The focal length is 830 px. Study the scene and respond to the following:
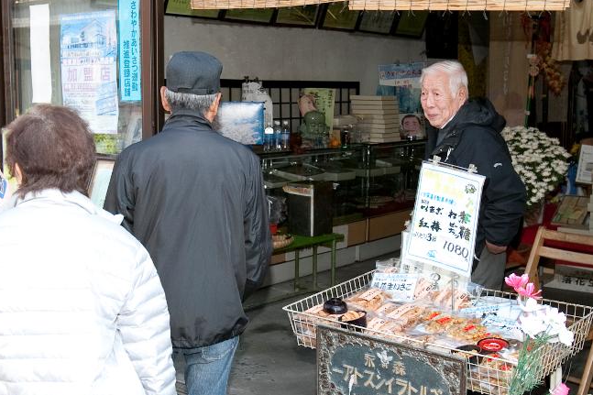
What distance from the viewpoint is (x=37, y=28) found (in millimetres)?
6845

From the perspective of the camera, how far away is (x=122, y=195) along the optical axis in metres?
3.70

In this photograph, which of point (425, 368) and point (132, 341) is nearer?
point (132, 341)

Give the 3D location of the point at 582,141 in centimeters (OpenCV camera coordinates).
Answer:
(327, -63, 968)

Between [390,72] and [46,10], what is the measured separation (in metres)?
5.72

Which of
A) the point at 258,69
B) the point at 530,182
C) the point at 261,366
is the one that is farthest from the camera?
the point at 258,69

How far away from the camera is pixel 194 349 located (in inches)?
145

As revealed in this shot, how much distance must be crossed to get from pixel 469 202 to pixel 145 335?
7.25ft

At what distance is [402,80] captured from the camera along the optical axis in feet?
37.2

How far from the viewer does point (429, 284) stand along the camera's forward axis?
4.67 metres

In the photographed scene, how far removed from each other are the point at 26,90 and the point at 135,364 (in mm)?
5004

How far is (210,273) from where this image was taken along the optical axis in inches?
142

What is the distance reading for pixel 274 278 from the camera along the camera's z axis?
29.3ft

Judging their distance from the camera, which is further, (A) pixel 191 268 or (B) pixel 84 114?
(B) pixel 84 114

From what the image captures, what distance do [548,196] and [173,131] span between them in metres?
5.98

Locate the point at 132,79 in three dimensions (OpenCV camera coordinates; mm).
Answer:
(-1230, -883, 6156)

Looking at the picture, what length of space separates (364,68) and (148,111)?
5.59 meters

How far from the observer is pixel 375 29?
11.0m

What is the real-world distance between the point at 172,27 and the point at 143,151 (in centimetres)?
489

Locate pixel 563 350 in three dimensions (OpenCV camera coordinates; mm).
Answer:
(1276, 736, 4010)

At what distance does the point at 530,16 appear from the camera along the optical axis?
10.2 m

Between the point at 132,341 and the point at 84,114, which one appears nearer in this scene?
the point at 132,341

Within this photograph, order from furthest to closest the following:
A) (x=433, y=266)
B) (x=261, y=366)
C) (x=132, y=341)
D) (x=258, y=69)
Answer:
1. (x=258, y=69)
2. (x=261, y=366)
3. (x=433, y=266)
4. (x=132, y=341)
